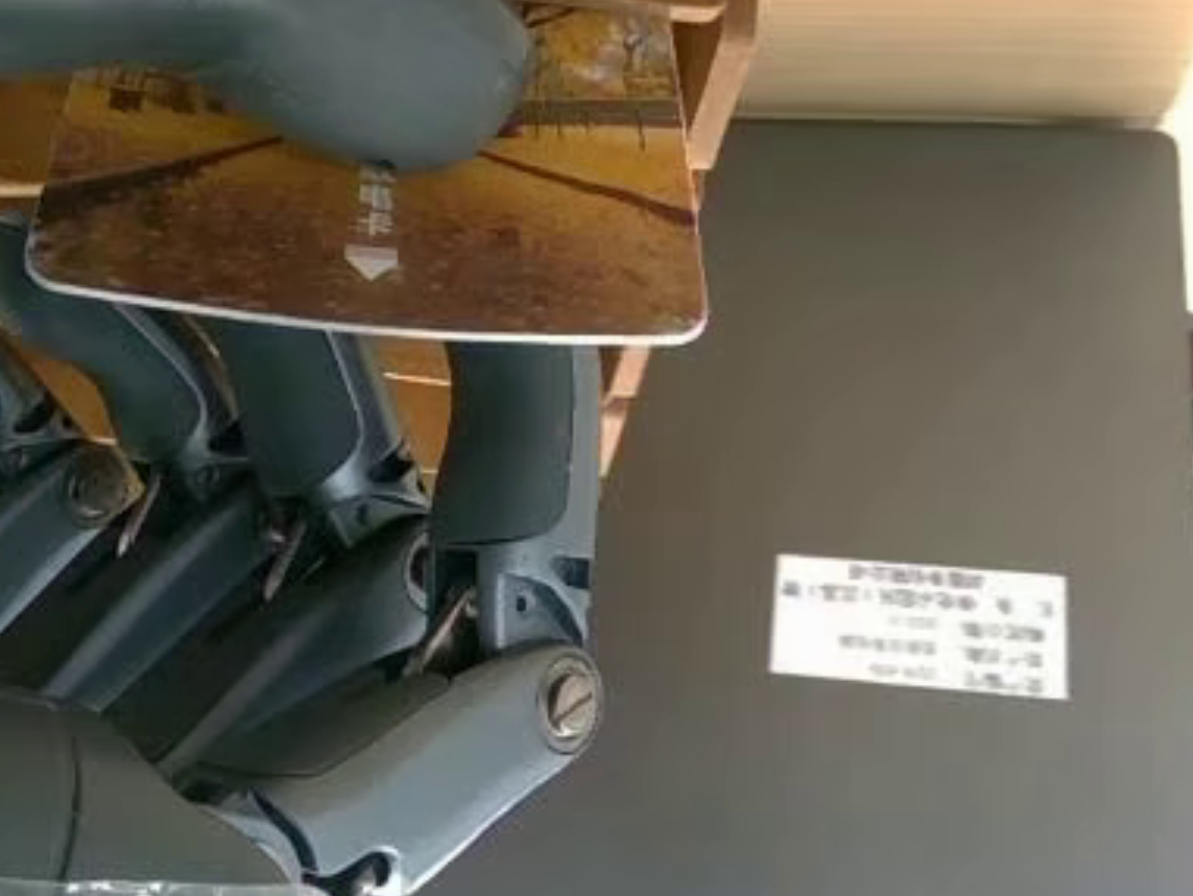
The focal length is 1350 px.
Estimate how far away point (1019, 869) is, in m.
0.29
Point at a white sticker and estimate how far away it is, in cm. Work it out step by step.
Position in the image: (881, 621)
Edge pixels: (775, 616), (1065, 638)
Size in the image = √((1065 - 775)² + (638 - 616)²) = 291 px
Real size ≈ 6.5 cm
Distance = focal length × real size / size in the image = 1350 × 6.5 / 291 = 30.2 cm
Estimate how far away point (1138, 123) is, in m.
0.36
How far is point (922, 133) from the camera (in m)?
0.37
